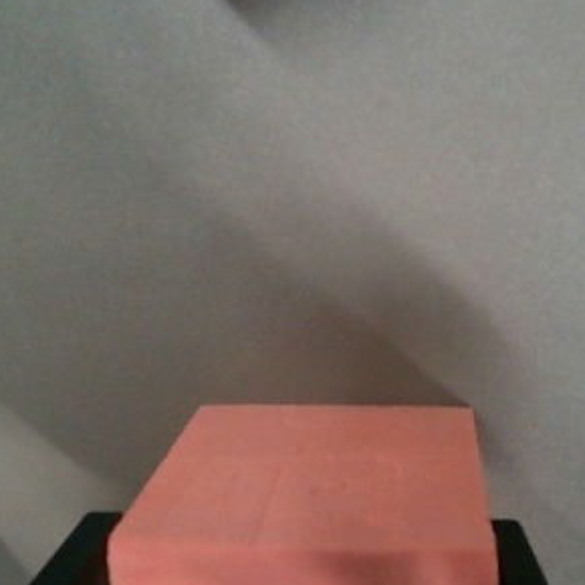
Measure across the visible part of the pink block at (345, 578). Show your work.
Physical size ≈ 5.9 cm
Opposite edges: (111, 578), (495, 578)
Apparent size = 495 - 111 = 384 px
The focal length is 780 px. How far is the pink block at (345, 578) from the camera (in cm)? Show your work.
Depth = focal length * physical size / apparent size = 780 * 5.9 / 384 = 12.0 cm
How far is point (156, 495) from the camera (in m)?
0.133
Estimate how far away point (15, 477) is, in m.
0.192
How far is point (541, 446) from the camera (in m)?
0.176
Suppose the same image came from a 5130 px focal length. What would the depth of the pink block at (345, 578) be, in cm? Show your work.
Depth = focal length * physical size / apparent size = 5130 * 5.9 / 384 = 78.8 cm
